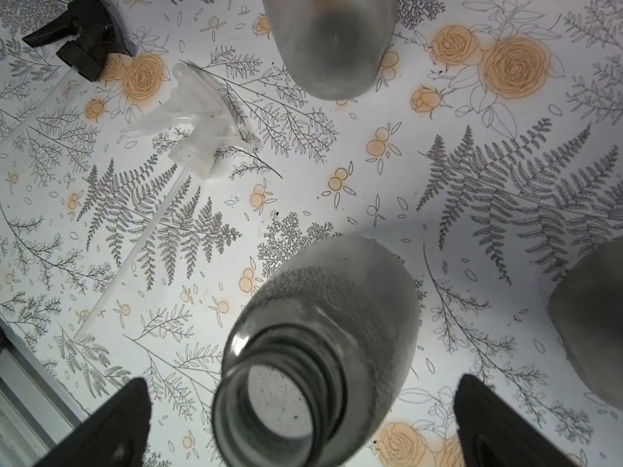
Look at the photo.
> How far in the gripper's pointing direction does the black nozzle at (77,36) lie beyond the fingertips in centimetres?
27.5
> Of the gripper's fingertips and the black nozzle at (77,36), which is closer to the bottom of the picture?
the gripper's fingertips
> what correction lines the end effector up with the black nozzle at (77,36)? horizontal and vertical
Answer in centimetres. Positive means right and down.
(-21.4, -9.2)
